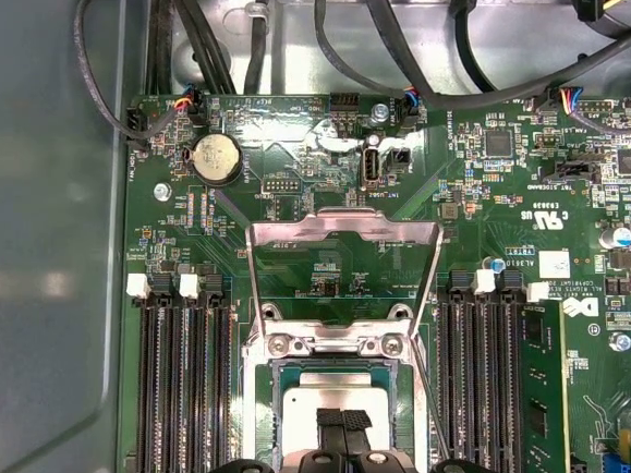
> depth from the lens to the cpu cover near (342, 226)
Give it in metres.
about 0.131 meters
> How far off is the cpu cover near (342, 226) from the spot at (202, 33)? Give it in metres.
about 0.133 meters
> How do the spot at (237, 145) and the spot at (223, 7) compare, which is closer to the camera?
the spot at (237, 145)
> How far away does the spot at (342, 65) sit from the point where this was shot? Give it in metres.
about 0.152 meters
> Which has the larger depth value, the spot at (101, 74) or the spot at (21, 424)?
the spot at (101, 74)
